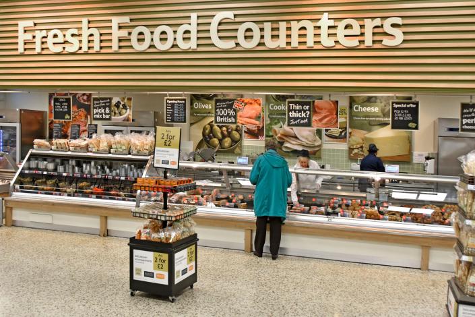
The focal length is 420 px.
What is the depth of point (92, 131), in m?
10.992
